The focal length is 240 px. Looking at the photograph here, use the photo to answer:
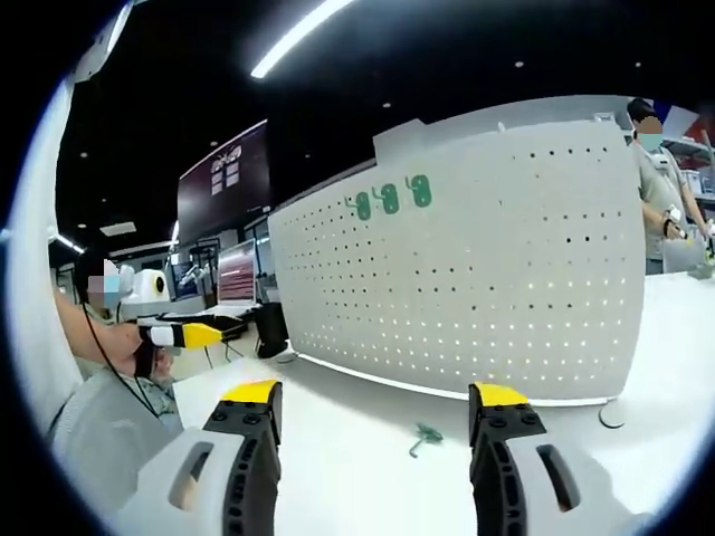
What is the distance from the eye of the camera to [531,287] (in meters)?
0.235

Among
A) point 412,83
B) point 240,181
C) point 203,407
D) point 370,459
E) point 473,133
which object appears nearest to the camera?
point 370,459

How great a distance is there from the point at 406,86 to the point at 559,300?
2.712 m

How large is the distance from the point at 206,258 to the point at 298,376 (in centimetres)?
458.2

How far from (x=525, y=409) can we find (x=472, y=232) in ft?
0.785

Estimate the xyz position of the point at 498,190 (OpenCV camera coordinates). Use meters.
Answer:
(0.151, -0.100, 0.237)

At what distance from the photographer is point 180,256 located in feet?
13.381

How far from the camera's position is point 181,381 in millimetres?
438

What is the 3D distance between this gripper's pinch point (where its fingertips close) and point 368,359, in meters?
0.312

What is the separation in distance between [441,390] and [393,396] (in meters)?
0.082

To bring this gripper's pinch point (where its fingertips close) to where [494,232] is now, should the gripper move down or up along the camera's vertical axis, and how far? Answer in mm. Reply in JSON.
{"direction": "up", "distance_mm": 106}

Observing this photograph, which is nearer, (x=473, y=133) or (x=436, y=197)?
(x=436, y=197)

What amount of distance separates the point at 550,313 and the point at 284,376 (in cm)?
51.6

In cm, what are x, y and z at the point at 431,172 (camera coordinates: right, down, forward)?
(8.0, -13.5, 28.4)

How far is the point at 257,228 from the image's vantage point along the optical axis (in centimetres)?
564.1

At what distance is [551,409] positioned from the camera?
8.52 inches

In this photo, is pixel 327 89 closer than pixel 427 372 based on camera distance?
No

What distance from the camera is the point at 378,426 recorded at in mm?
291

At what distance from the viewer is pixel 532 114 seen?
5.729 ft

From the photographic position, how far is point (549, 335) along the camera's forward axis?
225mm

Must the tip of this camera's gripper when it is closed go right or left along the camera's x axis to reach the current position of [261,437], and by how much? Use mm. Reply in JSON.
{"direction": "left", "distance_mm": 46}

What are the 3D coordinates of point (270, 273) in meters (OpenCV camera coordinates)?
(-2.150, -0.043, 4.759)

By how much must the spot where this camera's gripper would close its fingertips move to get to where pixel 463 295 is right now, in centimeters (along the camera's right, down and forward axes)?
(10.9, -2.9, 16.4)

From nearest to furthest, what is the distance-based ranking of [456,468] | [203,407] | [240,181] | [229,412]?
[229,412]
[456,468]
[203,407]
[240,181]

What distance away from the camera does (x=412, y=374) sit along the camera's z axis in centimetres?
36.5

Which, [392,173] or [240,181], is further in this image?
[240,181]

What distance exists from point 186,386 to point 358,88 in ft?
9.178
